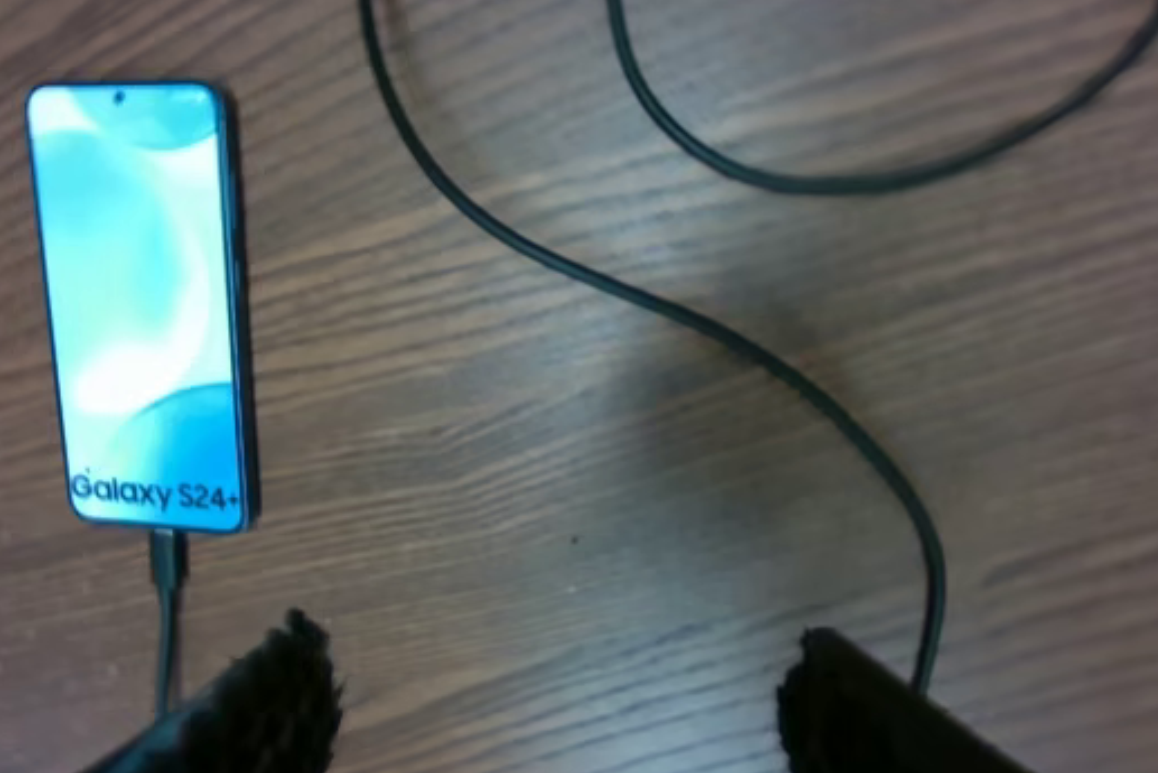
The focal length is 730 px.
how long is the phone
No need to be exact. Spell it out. sixteen centimetres
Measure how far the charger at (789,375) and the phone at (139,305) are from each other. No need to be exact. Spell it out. twenty-two centimetres
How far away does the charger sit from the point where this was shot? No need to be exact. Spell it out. twenty-three centimetres
